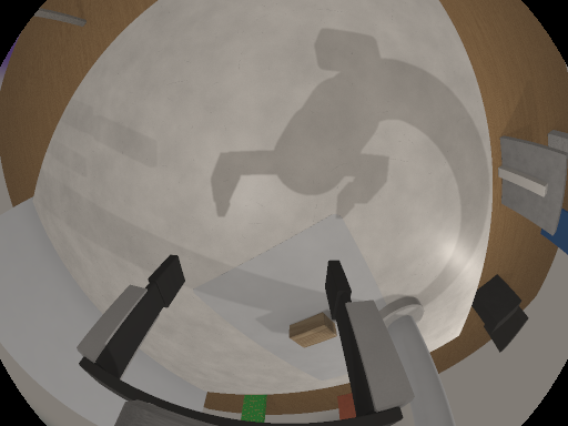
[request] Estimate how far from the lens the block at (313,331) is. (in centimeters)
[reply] Approx. 23.6 centimeters
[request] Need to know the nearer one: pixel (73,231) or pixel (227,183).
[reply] Pixel (227,183)
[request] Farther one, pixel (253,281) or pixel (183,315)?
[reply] Pixel (183,315)
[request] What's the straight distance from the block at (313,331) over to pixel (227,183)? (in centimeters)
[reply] Approx. 21.7 centimeters
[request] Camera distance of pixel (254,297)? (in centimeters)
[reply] Approx. 24.6 centimeters
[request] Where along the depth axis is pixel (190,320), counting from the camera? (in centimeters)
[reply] Approx. 28.1 centimeters
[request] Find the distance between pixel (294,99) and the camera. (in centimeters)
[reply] Approx. 15.4 centimeters
